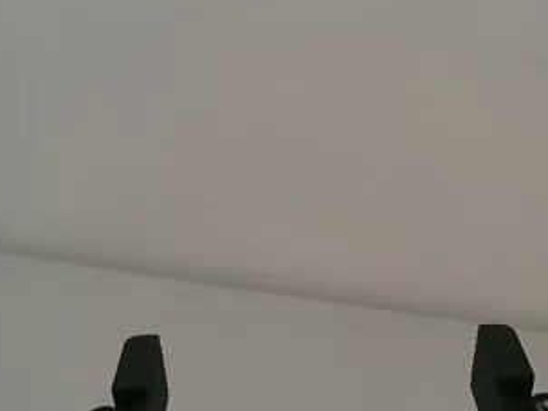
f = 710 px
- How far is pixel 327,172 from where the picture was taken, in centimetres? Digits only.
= 40.4
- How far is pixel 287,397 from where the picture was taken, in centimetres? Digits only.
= 34.9
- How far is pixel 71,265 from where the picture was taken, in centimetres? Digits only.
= 45.2
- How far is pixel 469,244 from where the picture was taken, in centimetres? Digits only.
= 40.4
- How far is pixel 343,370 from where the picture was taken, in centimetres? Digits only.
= 36.9
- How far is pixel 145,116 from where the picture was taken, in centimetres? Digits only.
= 41.5
